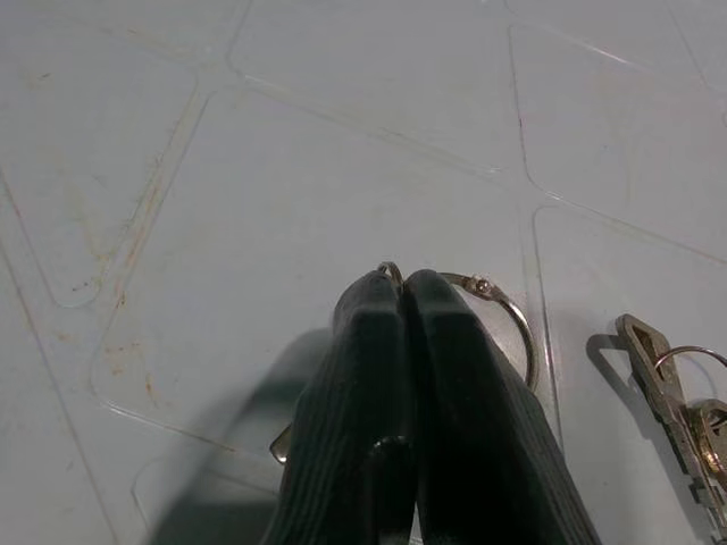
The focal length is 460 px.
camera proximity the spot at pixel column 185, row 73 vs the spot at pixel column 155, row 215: The spot at pixel column 155, row 215.
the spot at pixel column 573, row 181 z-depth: 6 in.
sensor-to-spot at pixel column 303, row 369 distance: 4 in.
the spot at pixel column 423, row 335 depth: 3 in.
